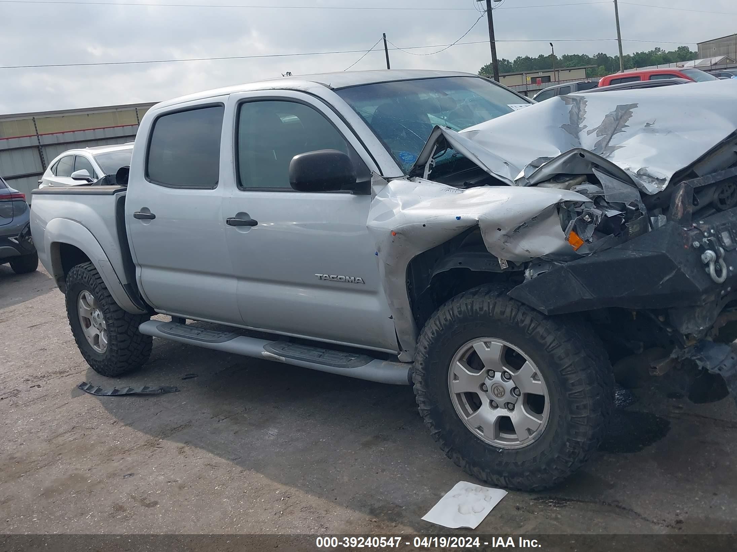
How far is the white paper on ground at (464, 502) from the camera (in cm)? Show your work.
Edges: (421, 518), (507, 491)
Actual span ≈ 38.8 cm
Apparent span = sqrt((507 - 421)^2 + (518 - 491)^2) = 90 px
Focal length ≈ 730 px
Depth = focal length * actual span / apparent span = 730 * 38.8 / 90 = 314.7 cm
